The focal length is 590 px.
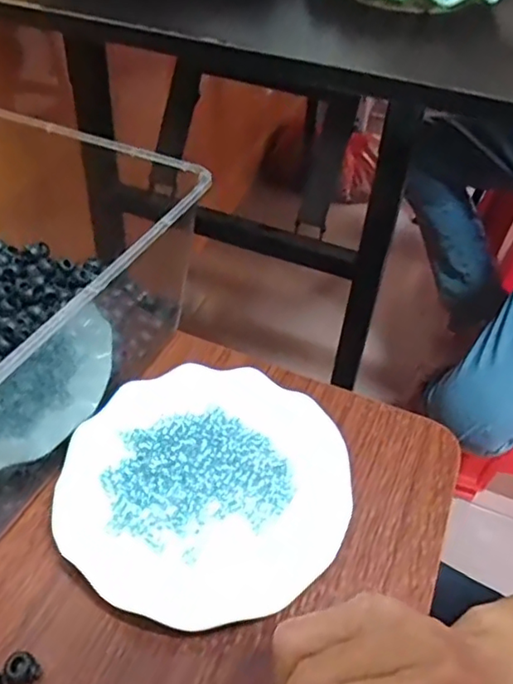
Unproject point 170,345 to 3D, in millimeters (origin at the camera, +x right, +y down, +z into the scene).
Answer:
(-74, 3, 508)

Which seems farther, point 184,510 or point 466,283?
point 466,283

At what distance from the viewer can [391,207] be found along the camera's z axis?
59.4 centimetres

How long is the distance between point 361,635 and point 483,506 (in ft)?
2.817

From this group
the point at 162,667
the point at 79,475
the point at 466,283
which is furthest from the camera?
the point at 466,283

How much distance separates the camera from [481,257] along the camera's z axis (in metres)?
0.968

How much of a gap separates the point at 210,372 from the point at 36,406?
4.95 inches

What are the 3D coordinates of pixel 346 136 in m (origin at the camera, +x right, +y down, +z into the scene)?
(0.097, -0.224, 0.634)

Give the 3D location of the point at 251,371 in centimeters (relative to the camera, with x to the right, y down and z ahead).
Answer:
(-0.4, 2.2, 44.8)

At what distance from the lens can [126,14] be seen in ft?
2.038

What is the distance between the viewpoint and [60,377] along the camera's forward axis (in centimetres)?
42.6

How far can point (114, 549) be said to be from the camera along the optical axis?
0.360 m

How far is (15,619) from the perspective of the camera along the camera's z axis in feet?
1.160

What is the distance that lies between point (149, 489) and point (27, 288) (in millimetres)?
208

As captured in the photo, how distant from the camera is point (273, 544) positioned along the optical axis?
37.2 cm

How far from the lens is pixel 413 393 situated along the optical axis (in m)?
1.042

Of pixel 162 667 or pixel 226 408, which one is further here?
pixel 226 408

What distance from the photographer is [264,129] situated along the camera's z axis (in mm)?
1564

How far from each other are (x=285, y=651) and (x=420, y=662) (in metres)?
0.058

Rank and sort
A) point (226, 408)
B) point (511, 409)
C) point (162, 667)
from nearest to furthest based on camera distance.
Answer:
1. point (162, 667)
2. point (226, 408)
3. point (511, 409)

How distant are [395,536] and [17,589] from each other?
0.792ft

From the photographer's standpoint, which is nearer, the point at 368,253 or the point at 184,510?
the point at 184,510

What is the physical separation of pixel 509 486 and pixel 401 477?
0.665 m
